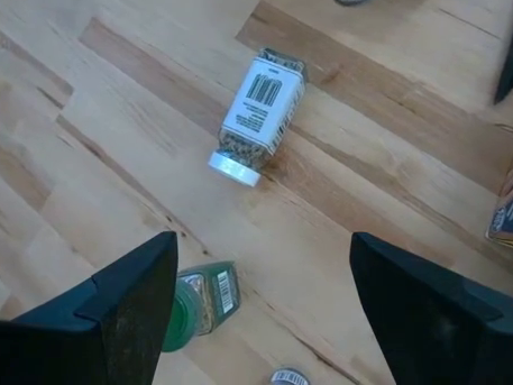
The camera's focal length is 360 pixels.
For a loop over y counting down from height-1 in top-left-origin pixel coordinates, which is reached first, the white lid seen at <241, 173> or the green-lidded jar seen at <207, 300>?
the green-lidded jar
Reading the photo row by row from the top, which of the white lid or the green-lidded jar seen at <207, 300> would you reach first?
the white lid
